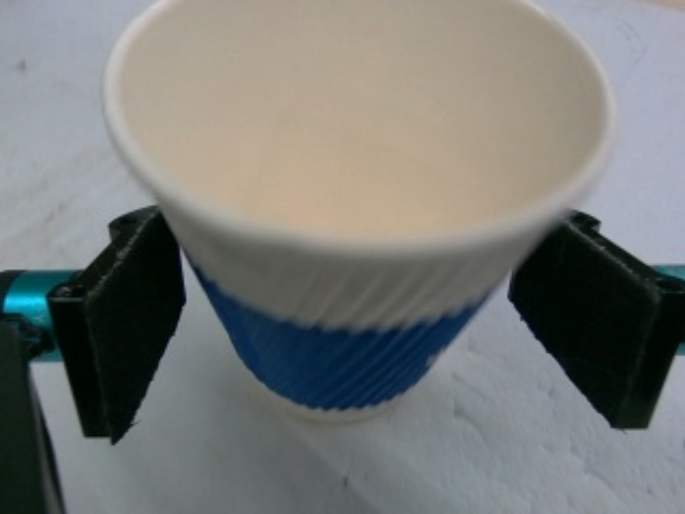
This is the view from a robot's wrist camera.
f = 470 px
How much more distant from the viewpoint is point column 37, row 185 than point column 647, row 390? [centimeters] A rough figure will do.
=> Measured from the camera, point column 37, row 185 sits behind point column 647, row 390 by 12 cm.
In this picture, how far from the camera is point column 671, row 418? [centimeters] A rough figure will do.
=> The camera depth at point column 671, row 418 is 13 cm.
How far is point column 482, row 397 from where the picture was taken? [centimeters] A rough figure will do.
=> The camera is separated from point column 482, row 397 by 13 cm.
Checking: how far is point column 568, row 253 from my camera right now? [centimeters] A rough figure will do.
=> The camera is separated from point column 568, row 253 by 9 cm.
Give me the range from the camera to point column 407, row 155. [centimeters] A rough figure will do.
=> Point column 407, row 155 lies at roughly 11 cm from the camera.
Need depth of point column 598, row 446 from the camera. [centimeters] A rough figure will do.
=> The estimated depth of point column 598, row 446 from the camera is 13 cm.
